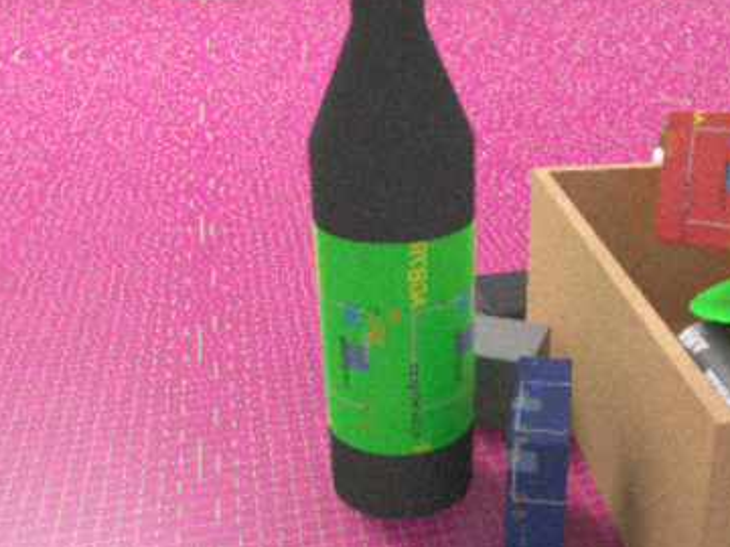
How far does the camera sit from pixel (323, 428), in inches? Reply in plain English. Pixel (323, 428) lies at roughly 20.8 inches from the camera.
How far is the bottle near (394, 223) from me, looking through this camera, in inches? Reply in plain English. From the look of it, the bottle near (394, 223) is 15.1 inches from the camera.
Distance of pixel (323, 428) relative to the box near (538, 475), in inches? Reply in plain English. Measured point to point, the box near (538, 475) and pixel (323, 428) are 7.3 inches apart.
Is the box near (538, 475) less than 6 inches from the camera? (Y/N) N
